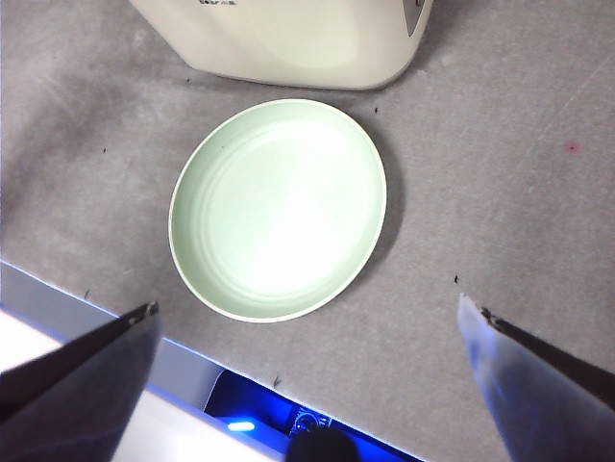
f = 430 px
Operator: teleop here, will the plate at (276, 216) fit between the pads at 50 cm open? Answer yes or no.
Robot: Yes
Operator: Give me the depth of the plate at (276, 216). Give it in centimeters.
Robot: Roughly 38.3 cm
